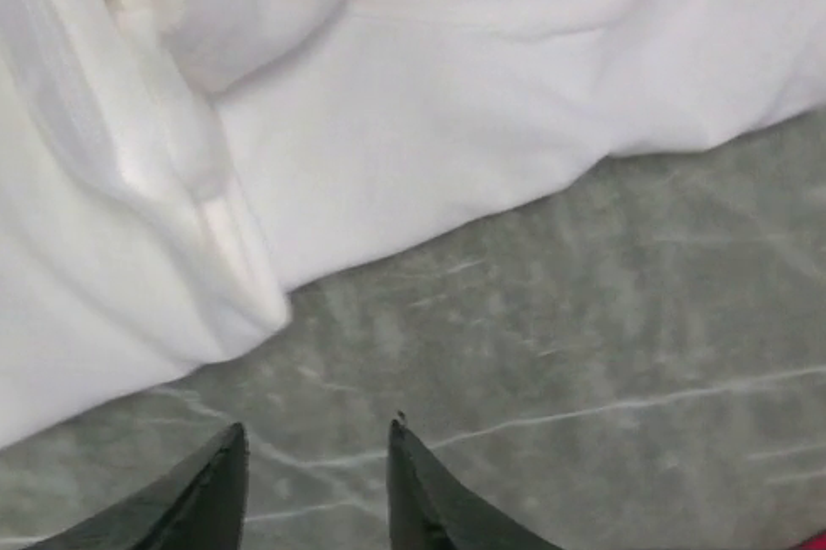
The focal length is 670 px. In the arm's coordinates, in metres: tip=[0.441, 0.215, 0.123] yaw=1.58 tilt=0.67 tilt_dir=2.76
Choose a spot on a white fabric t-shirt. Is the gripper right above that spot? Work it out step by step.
White fabric t-shirt: at (71, 171)
Spot straight below the gripper: (247, 342)
Offset right in the picture ≈ -0.054 m
Offset up in the picture ≈ 0.060 m
Picture right, in the arm's axes = (cos(yaw), sin(yaw)) = (cos(1.58), sin(1.58)) = (-0.009, 1.000)
Picture up, in the arm's axes = (-sin(yaw), cos(yaw)) = (-1.000, -0.009)
Move = offset right × picture right + offset up × picture up = -0.054 × (-0.009, 1.000) + 0.060 × (-1.000, -0.009) = (-0.060, -0.055) m
Target = tip + move = (0.441, 0.215) + (-0.060, -0.055) = (0.381, 0.160) m
Length of the move = √((-0.060)² + (-0.055)²) = 0.081 m
Lined up (within 0.02 m)? 0.081 ≥ 0.02, so no
